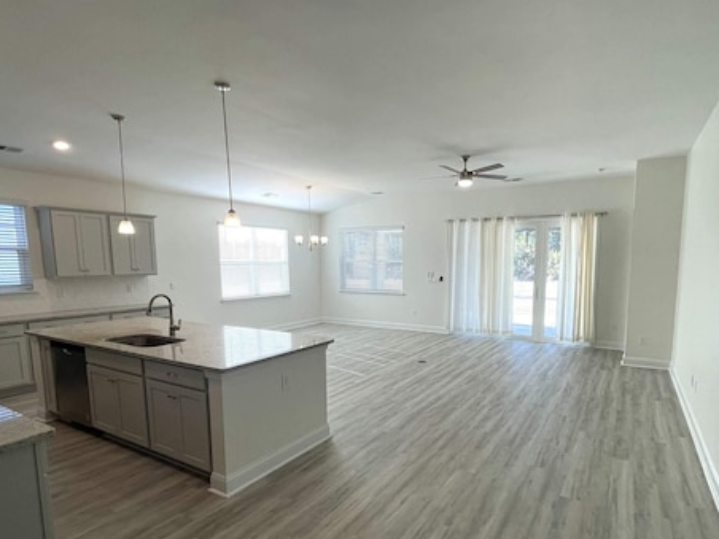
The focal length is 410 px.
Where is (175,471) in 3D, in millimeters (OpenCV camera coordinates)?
(-1354, 1530, 3062)

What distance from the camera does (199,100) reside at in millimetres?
3959

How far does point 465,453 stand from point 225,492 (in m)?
1.80

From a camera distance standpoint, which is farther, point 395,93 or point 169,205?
point 169,205

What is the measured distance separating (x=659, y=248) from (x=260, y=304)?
7.12 metres

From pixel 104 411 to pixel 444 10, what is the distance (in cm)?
395

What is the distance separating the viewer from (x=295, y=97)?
3.74 metres

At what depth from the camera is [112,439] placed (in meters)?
3.68

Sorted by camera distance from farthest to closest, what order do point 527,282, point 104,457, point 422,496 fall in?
point 527,282 > point 104,457 > point 422,496

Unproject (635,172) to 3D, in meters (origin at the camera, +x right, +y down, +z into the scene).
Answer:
(4.20, -1.45, 5.87)

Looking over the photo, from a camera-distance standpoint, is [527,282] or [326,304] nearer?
[527,282]

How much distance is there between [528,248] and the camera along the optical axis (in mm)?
7334

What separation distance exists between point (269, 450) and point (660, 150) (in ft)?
18.1

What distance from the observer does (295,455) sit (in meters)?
3.16

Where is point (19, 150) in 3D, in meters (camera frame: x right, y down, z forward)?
(-3.78, -1.29, 5.20)

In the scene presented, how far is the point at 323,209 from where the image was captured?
9.70 m

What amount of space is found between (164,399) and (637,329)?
19.1 ft

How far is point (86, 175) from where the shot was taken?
6262 mm

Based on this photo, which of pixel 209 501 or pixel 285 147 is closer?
pixel 209 501

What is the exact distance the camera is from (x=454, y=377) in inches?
204

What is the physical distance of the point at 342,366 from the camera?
5.89 m

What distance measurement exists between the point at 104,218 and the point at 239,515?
513cm

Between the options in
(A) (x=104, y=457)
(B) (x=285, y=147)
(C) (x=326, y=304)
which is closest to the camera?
(A) (x=104, y=457)
